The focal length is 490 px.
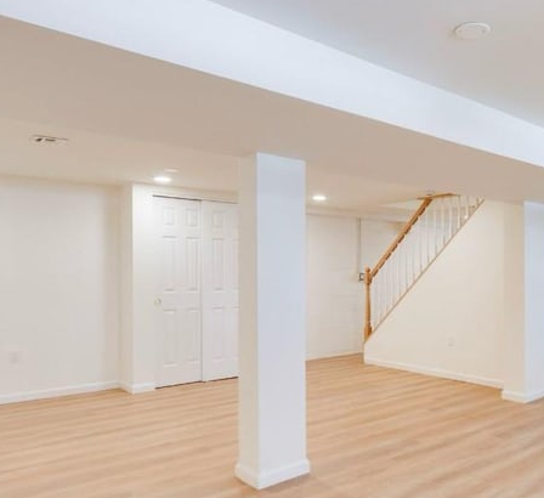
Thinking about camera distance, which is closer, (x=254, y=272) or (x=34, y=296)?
(x=254, y=272)

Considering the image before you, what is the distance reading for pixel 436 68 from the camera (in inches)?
95.8

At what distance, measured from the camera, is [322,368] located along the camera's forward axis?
6615mm

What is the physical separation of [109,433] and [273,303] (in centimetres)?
196

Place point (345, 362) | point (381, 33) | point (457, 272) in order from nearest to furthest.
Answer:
point (381, 33)
point (457, 272)
point (345, 362)

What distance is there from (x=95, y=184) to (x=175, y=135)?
3125mm

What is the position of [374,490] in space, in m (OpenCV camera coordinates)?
(0.61, 1.43, 2.84)

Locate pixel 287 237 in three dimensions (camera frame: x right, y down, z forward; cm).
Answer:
(9, -7, 307)

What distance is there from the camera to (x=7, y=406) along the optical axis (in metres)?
4.63

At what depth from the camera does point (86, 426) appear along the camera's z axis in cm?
400

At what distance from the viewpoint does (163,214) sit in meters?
5.58

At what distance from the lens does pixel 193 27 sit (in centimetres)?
179

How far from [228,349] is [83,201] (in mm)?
2426

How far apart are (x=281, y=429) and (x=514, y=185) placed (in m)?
2.70

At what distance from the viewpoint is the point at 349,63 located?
228 cm

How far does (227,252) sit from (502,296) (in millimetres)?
3219

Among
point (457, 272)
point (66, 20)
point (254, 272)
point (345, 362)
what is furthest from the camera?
point (345, 362)

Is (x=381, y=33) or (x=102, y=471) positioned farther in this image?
(x=102, y=471)

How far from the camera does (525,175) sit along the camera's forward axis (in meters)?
3.63

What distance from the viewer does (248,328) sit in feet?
9.70

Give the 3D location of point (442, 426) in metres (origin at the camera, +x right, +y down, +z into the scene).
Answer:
(1.43, 1.50, 4.08)

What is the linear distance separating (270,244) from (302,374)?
87 centimetres

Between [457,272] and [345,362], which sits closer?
[457,272]
